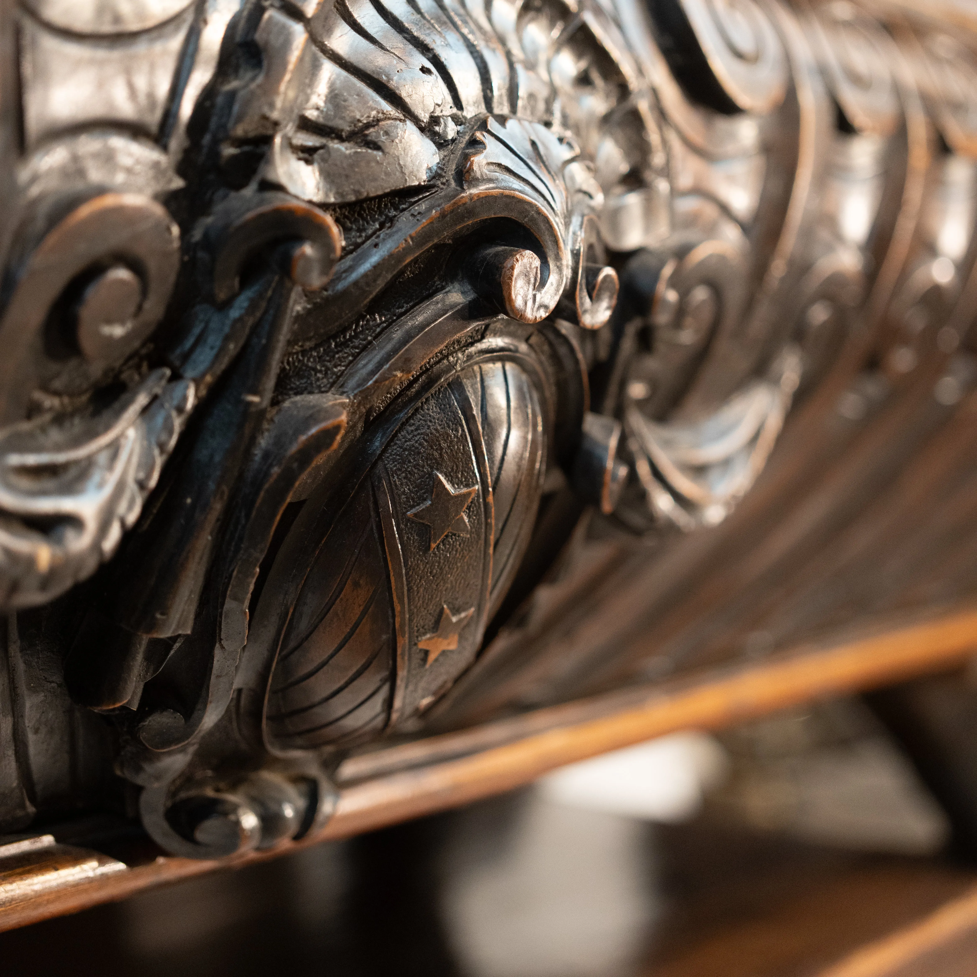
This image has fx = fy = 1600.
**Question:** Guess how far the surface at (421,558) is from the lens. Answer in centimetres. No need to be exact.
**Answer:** 33 centimetres

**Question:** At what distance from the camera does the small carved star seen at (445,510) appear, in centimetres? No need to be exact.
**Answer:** 33 centimetres

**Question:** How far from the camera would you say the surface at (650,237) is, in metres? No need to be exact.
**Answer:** 0.38 metres

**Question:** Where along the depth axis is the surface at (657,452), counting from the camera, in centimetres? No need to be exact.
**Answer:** 41 centimetres

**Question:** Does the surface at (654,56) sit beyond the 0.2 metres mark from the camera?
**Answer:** yes

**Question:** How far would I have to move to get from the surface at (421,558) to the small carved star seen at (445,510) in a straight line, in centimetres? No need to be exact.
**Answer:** 1 centimetre

